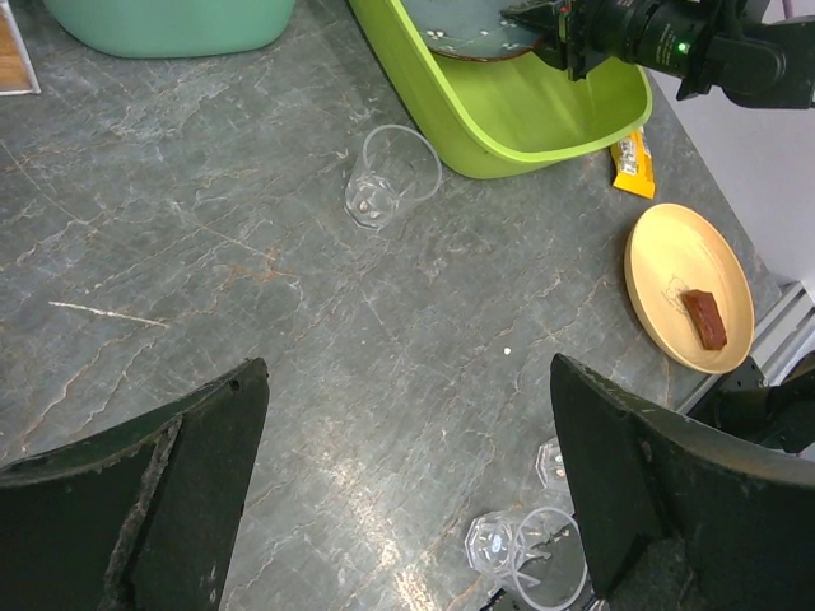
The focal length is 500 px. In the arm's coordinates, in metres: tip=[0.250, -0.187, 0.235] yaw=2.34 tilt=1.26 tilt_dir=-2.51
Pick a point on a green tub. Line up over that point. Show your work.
Green tub: pixel (125, 28)
Spot straight below the gripper: (276, 441)
Gap right in the picture: about -0.137 m
Gap up in the picture: about 0.267 m
Picture right, in the arm's axes = (cos(yaw), sin(yaw)) = (cos(2.34), sin(2.34)) = (-0.696, 0.718)
Picture up, in the arm's axes = (-sin(yaw), cos(yaw)) = (-0.718, -0.696)
Move = gap right * picture right + gap up * picture up = -0.137 * (-0.696, 0.718) + 0.267 * (-0.718, -0.696) = (-0.096, -0.284) m
New position = tip + move = (0.250, -0.187) + (-0.096, -0.284) = (0.154, -0.471) m
Distance to move = sqrt((-0.096)^2 + (-0.284)^2) = 0.300 m
Lined up to begin with (within 0.02 m)? 0.300 >= 0.02, so no
